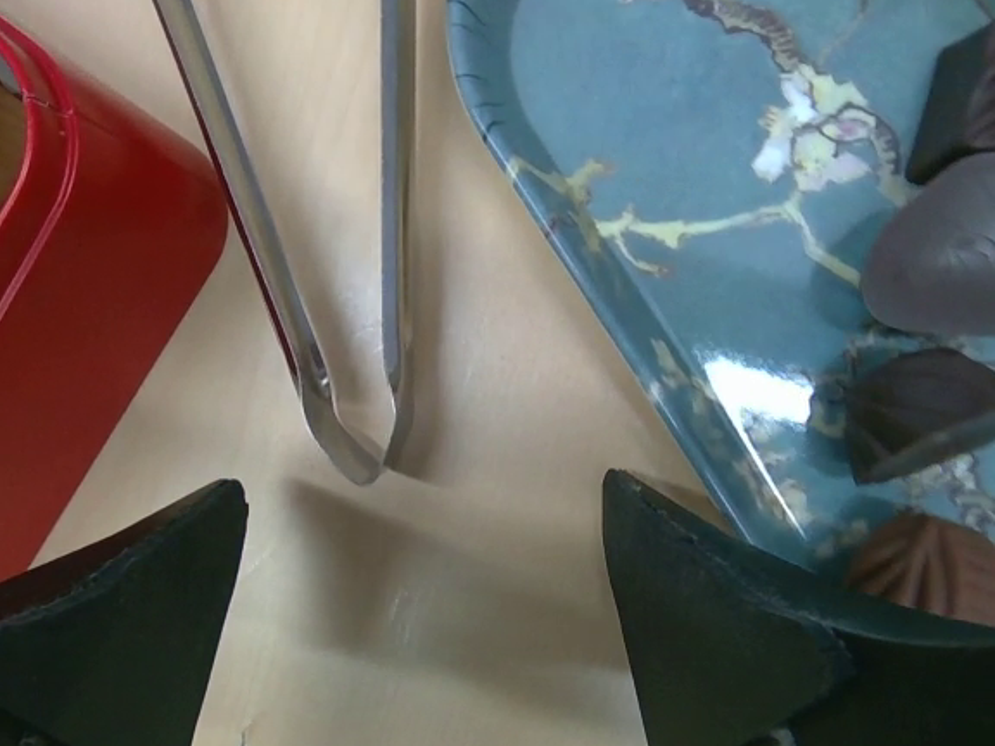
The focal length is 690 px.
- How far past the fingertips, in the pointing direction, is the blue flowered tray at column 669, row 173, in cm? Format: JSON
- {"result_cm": 4.7}
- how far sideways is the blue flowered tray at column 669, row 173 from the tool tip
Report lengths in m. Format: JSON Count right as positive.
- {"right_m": 0.052}
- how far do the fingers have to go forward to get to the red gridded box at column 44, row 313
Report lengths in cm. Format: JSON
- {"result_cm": 1.2}
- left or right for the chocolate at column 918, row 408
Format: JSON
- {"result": "right"}
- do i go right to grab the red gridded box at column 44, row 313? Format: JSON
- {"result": false}
